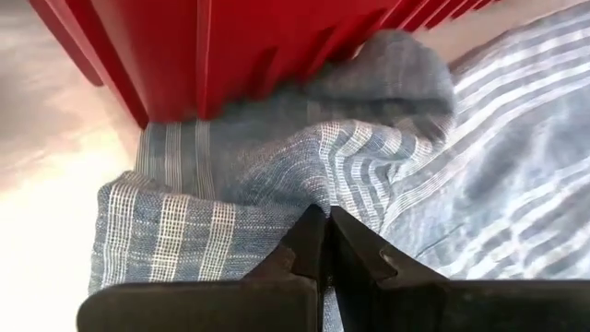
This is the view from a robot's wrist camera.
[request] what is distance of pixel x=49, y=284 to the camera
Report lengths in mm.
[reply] 148 mm
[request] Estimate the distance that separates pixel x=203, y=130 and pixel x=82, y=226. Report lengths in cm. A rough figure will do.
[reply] 8 cm
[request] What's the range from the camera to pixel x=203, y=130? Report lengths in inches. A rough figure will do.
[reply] 7 in
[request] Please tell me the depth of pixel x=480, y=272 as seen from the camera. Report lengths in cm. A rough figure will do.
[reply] 22 cm
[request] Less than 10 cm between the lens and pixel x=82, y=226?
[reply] no
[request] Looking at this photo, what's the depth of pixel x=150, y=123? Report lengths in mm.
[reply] 164 mm
